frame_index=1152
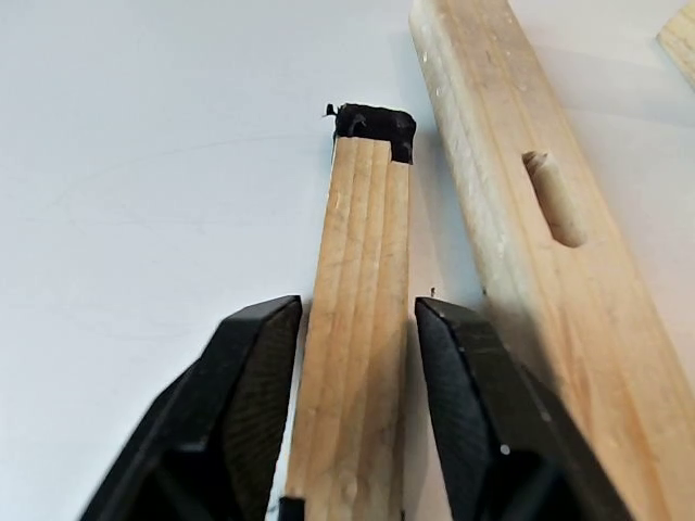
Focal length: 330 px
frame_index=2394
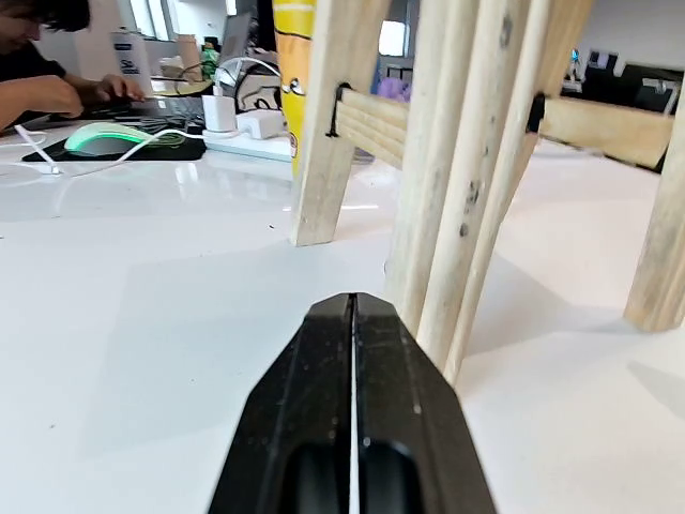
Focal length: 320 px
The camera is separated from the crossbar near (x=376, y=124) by 17.6 centimetres.
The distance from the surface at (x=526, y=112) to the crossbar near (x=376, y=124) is 8.4 centimetres.
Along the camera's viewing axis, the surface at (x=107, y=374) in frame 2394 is 16.1 centimetres out.
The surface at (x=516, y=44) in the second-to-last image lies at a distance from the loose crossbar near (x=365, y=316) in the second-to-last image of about 12.1 centimetres.
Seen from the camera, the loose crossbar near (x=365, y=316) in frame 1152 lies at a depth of 9.1 centimetres.
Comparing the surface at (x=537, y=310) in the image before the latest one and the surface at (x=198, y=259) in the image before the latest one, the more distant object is the surface at (x=198, y=259) in the image before the latest one.
